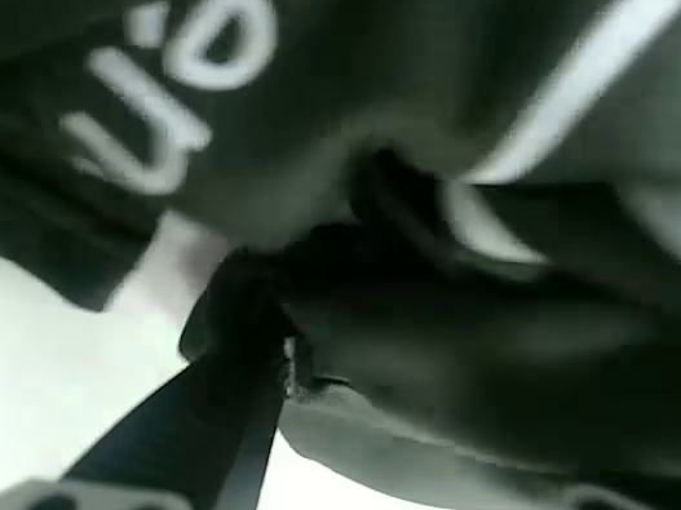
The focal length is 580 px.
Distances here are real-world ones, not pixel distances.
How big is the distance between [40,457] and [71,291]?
8.7 cm

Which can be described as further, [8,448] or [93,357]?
[8,448]

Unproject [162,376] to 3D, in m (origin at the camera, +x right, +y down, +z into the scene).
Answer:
(-0.045, 0.031, 0.149)

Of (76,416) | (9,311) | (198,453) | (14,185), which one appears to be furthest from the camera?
(76,416)

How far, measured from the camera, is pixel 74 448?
0.176m

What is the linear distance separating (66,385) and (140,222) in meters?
0.064

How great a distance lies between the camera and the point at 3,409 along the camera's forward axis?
0.164m

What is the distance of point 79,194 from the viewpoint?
0.377 feet

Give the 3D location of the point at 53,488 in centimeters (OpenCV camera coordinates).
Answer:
(-3.7, 3.0, 7.7)

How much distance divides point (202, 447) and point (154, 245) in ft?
0.149

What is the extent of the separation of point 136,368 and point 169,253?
42 mm

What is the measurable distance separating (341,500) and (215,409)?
0.340 feet

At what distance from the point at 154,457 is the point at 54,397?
3.37 inches

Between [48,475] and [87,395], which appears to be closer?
[87,395]

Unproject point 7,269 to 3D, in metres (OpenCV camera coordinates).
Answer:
(-0.071, 0.003, 0.125)

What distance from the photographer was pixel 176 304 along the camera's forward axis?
0.130 metres

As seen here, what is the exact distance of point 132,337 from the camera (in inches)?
5.45

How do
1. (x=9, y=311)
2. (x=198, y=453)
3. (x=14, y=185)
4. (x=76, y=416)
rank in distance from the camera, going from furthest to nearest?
(x=76, y=416)
(x=9, y=311)
(x=14, y=185)
(x=198, y=453)

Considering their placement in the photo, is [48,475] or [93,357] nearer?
[93,357]

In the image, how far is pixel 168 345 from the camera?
0.140m

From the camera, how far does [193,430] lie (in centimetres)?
9.3

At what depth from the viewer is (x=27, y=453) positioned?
0.180 metres

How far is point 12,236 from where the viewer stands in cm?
11.7
